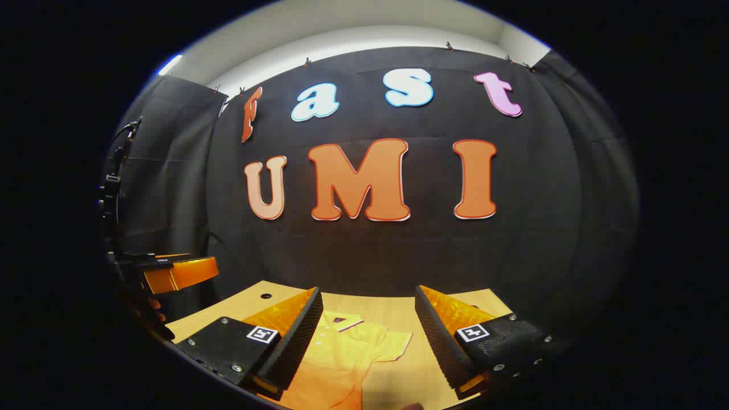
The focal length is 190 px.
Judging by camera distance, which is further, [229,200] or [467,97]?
[229,200]

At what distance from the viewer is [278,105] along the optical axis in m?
0.621

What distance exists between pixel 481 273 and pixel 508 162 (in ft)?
1.570

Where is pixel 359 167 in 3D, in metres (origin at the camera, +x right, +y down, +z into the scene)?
(-0.020, -0.159, 0.589)

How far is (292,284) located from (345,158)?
2.262 feet

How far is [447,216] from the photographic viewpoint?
55.8 cm

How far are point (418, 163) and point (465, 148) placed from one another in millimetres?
174

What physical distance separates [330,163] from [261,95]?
62.1 cm

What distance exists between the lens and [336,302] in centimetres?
63.2

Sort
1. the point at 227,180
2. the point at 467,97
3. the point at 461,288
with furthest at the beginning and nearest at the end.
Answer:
the point at 227,180 → the point at 461,288 → the point at 467,97

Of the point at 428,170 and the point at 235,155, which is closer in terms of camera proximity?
the point at 428,170

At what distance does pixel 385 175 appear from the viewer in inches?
22.55

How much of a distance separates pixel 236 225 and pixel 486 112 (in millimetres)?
1169

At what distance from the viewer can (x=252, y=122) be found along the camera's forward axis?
2.178ft

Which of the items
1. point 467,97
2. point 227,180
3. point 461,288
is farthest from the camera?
point 227,180

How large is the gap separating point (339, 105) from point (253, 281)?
3.237 feet

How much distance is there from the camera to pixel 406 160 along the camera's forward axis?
553 mm

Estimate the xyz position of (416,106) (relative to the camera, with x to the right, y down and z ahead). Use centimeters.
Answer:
(17.2, -39.5, 51.3)

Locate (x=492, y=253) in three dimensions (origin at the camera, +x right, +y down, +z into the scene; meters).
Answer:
(0.472, 0.186, 0.549)

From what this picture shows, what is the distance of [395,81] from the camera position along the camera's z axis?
1.667 ft

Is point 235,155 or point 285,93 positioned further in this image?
point 235,155

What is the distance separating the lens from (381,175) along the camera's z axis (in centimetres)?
57.6

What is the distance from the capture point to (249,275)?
73.0cm
